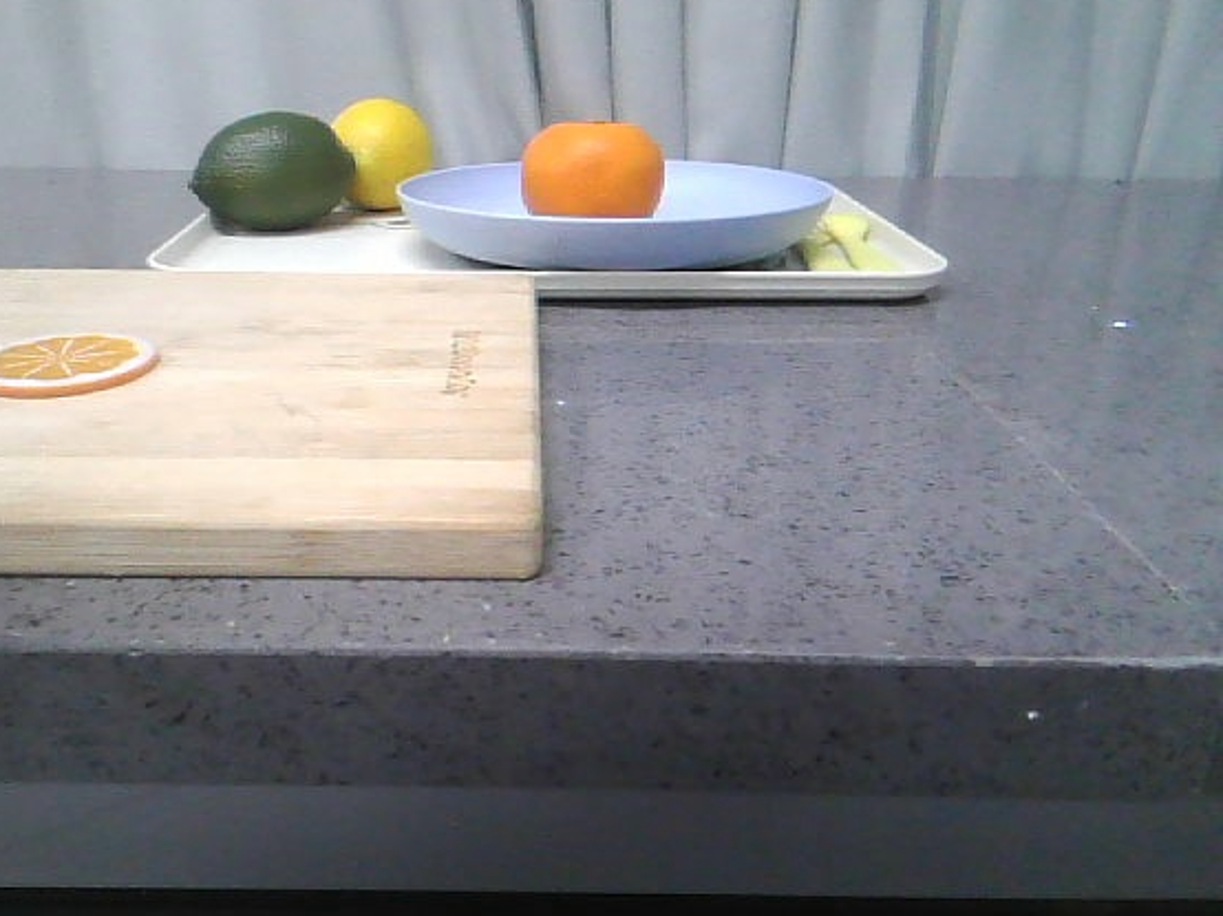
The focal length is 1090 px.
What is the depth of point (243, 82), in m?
0.827
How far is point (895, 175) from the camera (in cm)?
83.7
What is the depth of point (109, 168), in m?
0.850
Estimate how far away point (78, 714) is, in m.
0.253
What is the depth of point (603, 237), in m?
0.469
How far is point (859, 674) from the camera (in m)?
0.245
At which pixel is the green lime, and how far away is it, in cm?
(283, 168), 59.0 cm
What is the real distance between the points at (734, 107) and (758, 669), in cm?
65.6
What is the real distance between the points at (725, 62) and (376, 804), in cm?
67.1
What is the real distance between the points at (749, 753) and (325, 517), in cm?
11.6
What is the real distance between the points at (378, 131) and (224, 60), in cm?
25.7
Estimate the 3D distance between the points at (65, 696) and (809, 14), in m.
0.729
